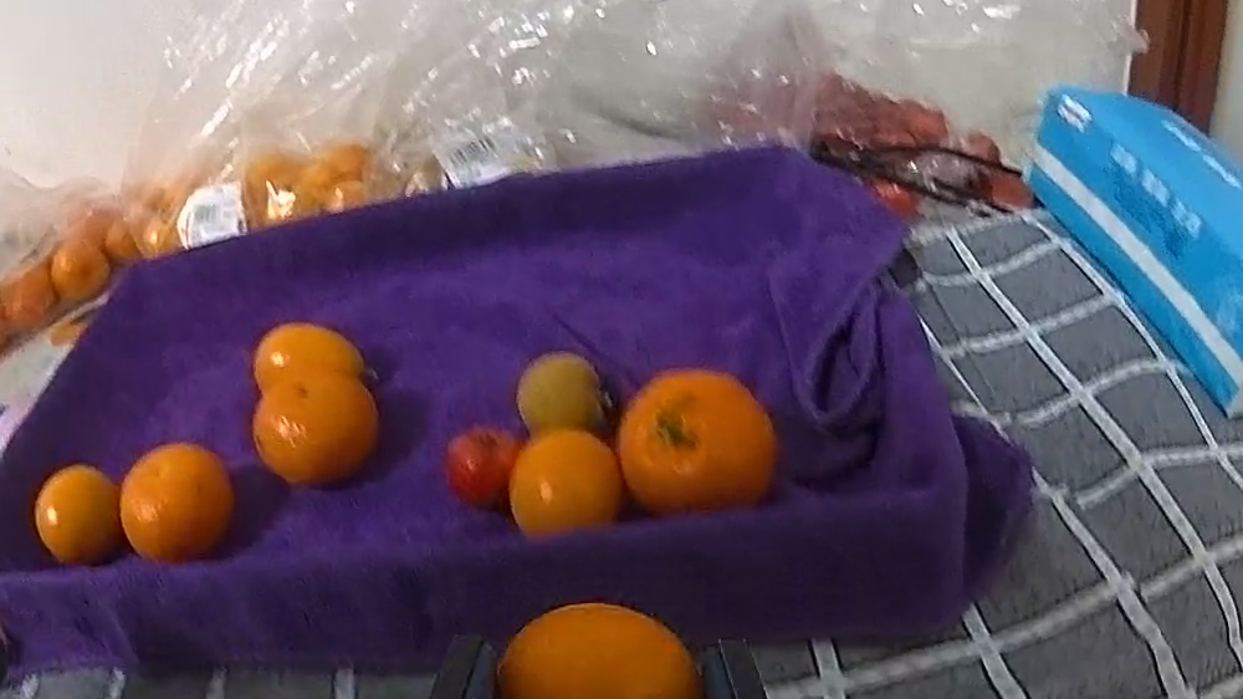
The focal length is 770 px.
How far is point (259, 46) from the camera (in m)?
0.35
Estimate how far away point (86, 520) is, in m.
0.22
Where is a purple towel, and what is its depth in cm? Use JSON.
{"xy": [486, 276], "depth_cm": 32.4}
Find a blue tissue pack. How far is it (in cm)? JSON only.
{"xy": [1193, 239], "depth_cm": 20.6}
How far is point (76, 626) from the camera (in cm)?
19.3
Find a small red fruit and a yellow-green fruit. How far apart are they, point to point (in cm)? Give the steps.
Small red fruit: at (482, 468), depth ≈ 21.8 cm
Yellow-green fruit: at (557, 391), depth ≈ 23.2 cm
Offset across the image ≈ 3.1 cm
Depth offset = 23.2 - 21.8 = 1.4 cm
Distance = sqrt(offset across the image^2 + depth offset^2) = sqrt(3.1^2 + 1.4^2) = 3.4 cm
